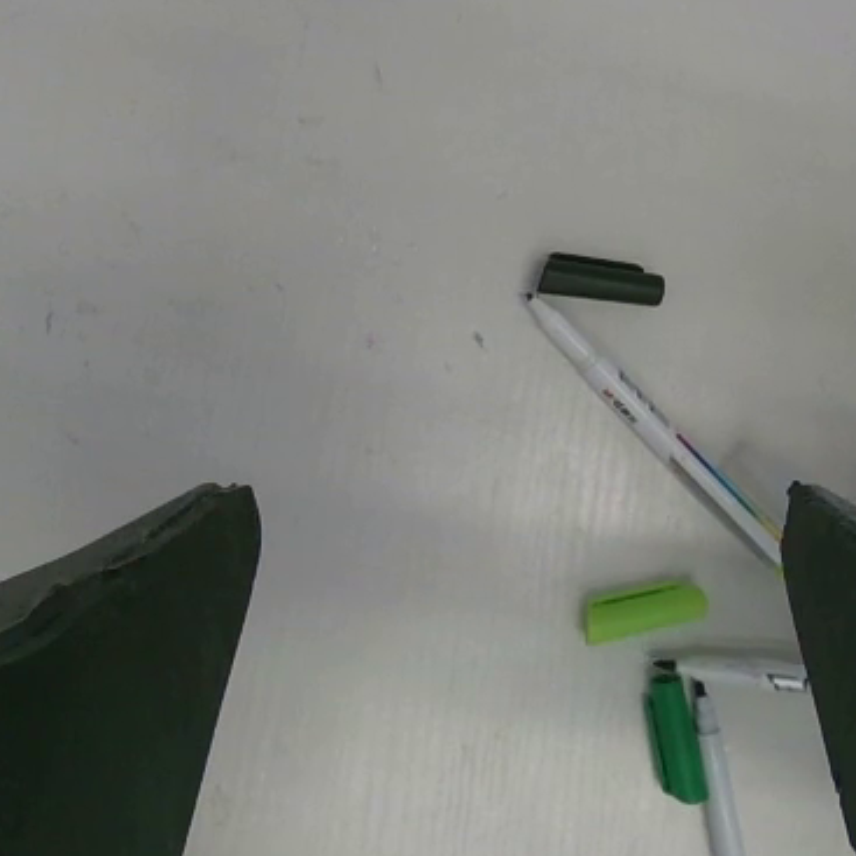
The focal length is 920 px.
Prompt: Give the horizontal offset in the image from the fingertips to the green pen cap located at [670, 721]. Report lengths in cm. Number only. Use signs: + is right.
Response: 5

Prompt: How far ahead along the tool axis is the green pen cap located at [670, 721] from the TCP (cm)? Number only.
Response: 3

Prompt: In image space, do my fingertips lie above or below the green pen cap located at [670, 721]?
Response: above

